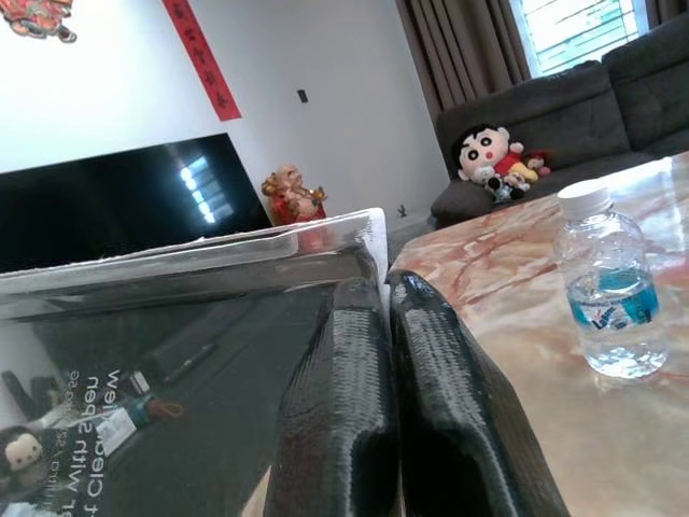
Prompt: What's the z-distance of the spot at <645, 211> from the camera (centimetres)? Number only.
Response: 55.4

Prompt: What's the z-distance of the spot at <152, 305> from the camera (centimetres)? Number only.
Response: 13.4

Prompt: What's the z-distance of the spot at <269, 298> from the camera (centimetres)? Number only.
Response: 12.3

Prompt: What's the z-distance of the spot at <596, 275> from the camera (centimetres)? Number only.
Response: 28.8

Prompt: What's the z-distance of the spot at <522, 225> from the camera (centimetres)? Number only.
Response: 70.0

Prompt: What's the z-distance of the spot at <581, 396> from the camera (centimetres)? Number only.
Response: 30.9

